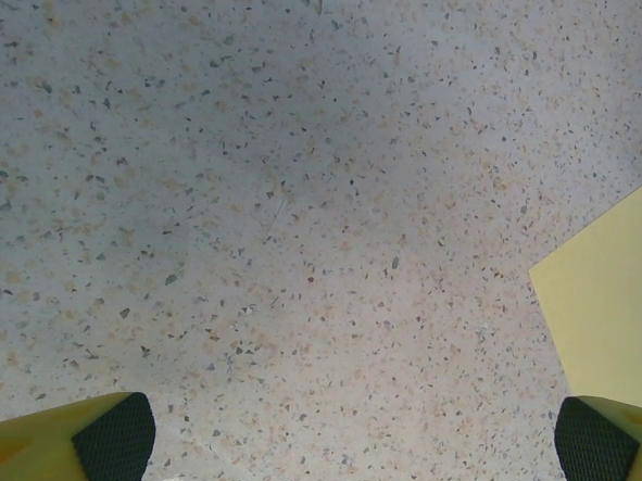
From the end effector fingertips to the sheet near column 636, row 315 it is 25.5 cm.
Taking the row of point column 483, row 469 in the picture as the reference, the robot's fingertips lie above it.
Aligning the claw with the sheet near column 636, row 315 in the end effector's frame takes 18.2 cm right and 8.2 cm down.
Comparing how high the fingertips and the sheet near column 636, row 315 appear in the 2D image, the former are lower.
